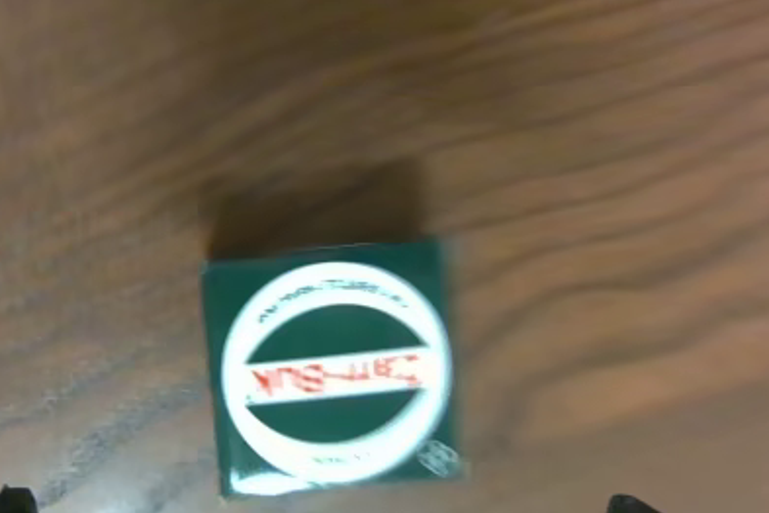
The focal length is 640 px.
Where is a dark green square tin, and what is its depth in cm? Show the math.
Position in the image: (333, 378)
Edges: (212, 379), (452, 357)
Size in the image = √((452 − 212)² + (379 − 357)²) = 241 px
True size ≈ 6.0 cm
Distance = focal length × true size / size in the image = 640 × 6.0 / 241 = 15.9 cm
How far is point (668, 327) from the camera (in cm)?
19.5
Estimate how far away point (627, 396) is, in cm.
19.6
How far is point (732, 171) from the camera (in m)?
0.191
